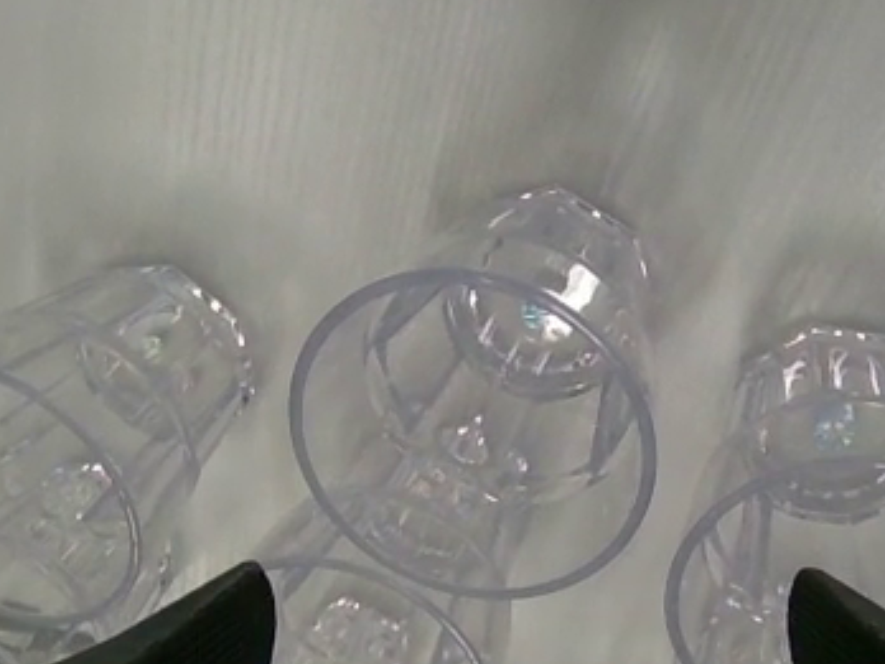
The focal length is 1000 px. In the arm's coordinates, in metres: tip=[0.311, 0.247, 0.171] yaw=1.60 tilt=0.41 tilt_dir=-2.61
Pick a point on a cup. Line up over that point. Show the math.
Cup: at (118, 400)
Going straight down, the gripper lands at: (647, 256)
Offset right in the picture ≈ -0.130 m
Offset up in the picture ≈ -0.027 m
Picture right, in the arm's axes = (cos(yaw), sin(yaw)) = (cos(1.60), sin(1.60)) = (-0.029, 1.000)
Picture up, in the arm's axes = (-sin(yaw), cos(yaw)) = (-1.000, -0.029)
Move = offset right × picture right + offset up × picture up = -0.130 × (-0.029, 1.000) + (-0.027) × (-1.000, -0.029) = (0.031, -0.129) m
New position = tip + move = (0.311, 0.247) + (0.031, -0.129) = (0.342, 0.118) m
Length of the move = √(0.031² + (-0.129)²) = 0.133 m
Lined up to begin with (within 0.02 m)? 0.133 ≥ 0.02, so no
